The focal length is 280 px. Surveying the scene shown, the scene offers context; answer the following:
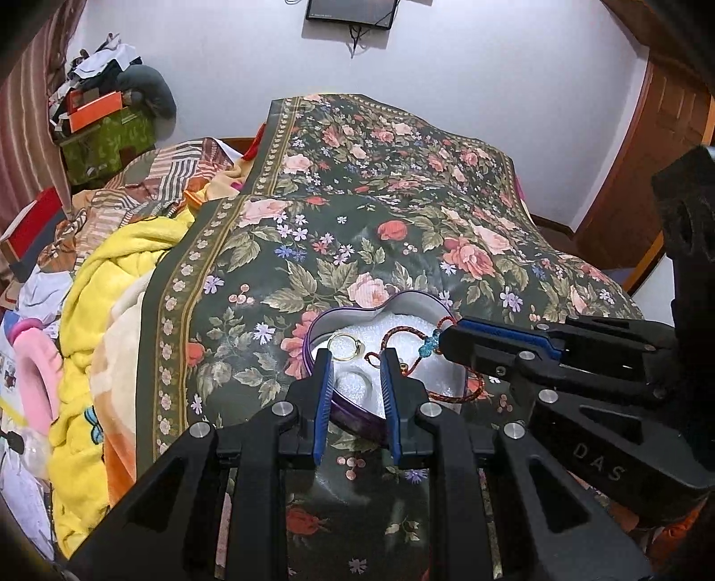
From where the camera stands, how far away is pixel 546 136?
126.5 centimetres

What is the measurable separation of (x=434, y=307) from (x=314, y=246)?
115 mm

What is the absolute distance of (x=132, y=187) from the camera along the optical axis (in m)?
0.584

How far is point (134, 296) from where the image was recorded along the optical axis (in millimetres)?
182

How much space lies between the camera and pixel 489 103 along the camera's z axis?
1157 mm

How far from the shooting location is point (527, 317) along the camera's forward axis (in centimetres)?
22.4

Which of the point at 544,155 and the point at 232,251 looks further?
the point at 544,155

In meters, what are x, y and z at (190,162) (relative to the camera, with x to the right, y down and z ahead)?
(-0.534, -0.398, 0.687)

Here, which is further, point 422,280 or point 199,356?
point 422,280

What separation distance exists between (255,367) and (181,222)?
0.971 feet

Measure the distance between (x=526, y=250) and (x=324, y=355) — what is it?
31.0 centimetres

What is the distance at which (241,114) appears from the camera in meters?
1.137

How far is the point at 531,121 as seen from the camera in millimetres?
1206

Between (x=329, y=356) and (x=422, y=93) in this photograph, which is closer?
(x=329, y=356)

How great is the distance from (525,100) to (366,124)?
50.56 inches

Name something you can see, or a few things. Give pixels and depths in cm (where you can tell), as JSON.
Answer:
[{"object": "gold ring", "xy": [344, 346]}, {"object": "yellow blanket", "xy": [103, 290]}, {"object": "wooden door", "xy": [648, 156]}, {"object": "red braided cord bracelet", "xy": [402, 333]}, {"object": "bedspread", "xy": [402, 201], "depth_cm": 33.2}, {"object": "heart-shaped tin", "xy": [357, 313], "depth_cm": 17.0}]

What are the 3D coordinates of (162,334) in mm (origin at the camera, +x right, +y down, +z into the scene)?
(-144, 34, 162)

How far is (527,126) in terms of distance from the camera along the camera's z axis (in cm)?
123.2
